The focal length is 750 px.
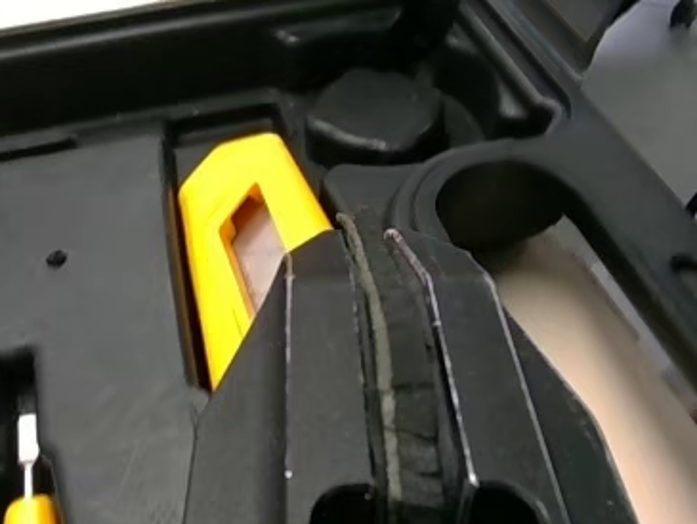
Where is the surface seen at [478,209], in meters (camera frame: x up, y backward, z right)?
(0.010, -0.149, 0.025)

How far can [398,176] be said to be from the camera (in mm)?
156

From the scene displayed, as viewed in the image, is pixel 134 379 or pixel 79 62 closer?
pixel 134 379

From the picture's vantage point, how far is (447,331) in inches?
2.67

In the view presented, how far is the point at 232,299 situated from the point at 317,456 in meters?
0.08

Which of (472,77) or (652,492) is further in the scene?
(472,77)

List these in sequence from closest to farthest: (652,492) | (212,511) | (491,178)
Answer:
(212,511)
(652,492)
(491,178)

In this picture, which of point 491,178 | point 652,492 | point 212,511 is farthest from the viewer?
point 491,178

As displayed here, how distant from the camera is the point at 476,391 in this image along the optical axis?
0.06 metres

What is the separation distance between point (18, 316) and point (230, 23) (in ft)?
0.26

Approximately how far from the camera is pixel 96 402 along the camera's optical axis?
116 millimetres

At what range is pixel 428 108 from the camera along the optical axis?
171 millimetres

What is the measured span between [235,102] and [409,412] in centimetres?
12.9

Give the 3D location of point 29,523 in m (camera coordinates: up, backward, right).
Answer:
(-0.037, -0.105, -0.046)

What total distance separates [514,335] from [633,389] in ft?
0.24

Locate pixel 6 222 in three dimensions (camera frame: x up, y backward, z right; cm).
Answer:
(0.8, -14.3, -6.6)

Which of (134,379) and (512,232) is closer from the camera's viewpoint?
(134,379)

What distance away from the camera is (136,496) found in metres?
0.10

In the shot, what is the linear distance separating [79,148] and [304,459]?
122 millimetres

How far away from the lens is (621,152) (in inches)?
5.76

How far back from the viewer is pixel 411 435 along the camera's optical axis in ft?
0.20

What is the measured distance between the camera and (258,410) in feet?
0.20

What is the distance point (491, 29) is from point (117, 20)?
0.273 ft
